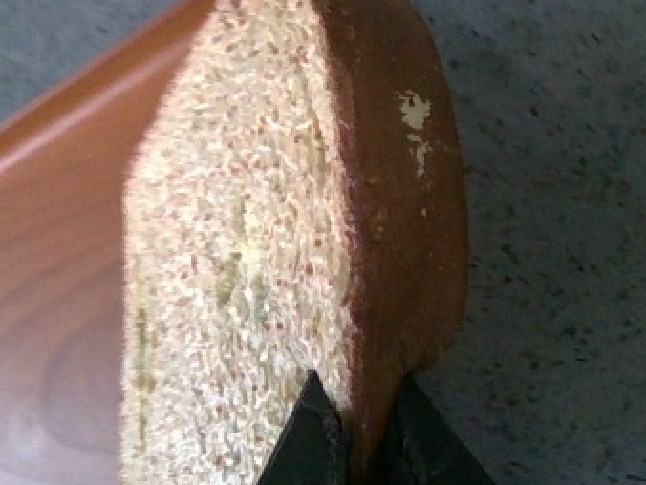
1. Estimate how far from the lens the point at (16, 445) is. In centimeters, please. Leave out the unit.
27.1
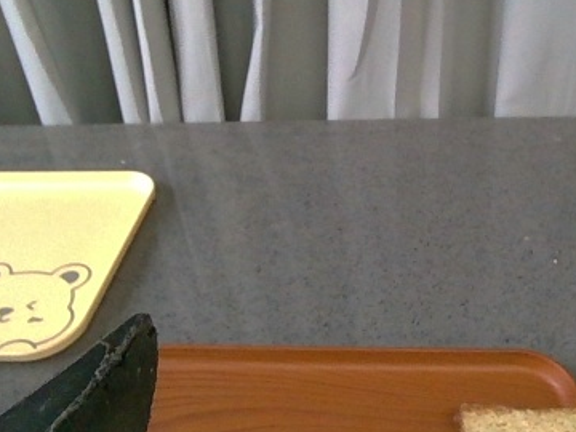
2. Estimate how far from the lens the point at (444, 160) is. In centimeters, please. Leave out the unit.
62.4
